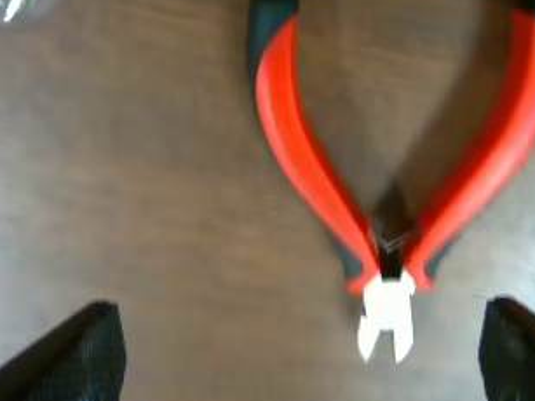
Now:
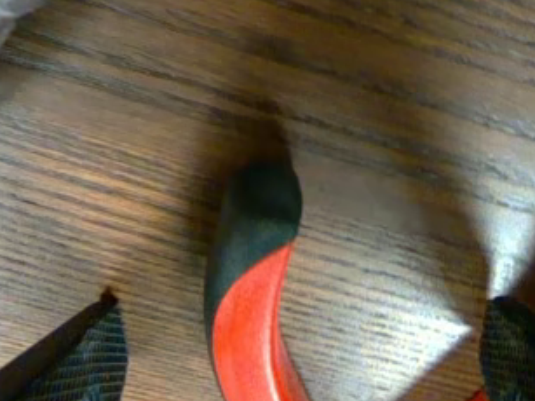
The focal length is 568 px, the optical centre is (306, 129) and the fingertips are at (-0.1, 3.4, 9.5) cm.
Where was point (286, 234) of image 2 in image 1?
[288, 10]
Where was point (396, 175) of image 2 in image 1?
out of view
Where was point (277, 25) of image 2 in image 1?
out of view
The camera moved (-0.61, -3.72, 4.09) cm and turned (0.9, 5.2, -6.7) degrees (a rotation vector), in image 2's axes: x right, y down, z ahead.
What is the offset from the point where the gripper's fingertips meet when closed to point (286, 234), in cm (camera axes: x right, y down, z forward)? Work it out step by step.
Same point in image 1: (288, 10)
Lens distortion: small
Without the rotation = (288, 10) rotated by (-0.9, -5.2, 6.7) degrees = (250, 14)
Parallax in y = 14 - 234 = -220 px
Pixels from centre = 14 - 129 = -115 px
Depth = (focal length · move down - pixels from centre · move ahead) / parallax = (568 · (-3.72) - (-115) · 4.09) / (-220) = (-2112.96 - (-470.35)) / (-220) = -1642.61 / (-220) = 7.5 cm
Right of the camera = (x - centre x) · depth / focal length = (286 - 306) · 7.5 / 568 = -0.3 cm
Down from the camera = (y - centre y) · depth / focal length = (234 - 129) · 7.5 / 568 = 1.4 cm
Offset = (right, down, depth) - fingertips = (-0.3, 1.4, 7.5) - (-0.1, 3.4, 9.5) = (-0.2, -2.0, -2.0) cm
Is that point where the fingertips would close? no
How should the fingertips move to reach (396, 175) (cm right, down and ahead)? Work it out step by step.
Same point in image 1: out of view, so can't triangulate
Depth by eye ≈ 8.7 cm
Right of the camera = (x - centre x) · depth / focal length = (396 - 306) · 8.7 / 568 = 1.4 cm
Down from the camera = (y - centre y) · depth / focal length = (175 - 129) · 8.7 / 568 = 0.7 cm
Offset = (right, down, depth) - fingertips = (1.4, 0.7, 8.7) - (-0.1, 3.4, 9.5) = (1.5, -2.7, -0.8) cm
Is that point where the fingertips would close? no
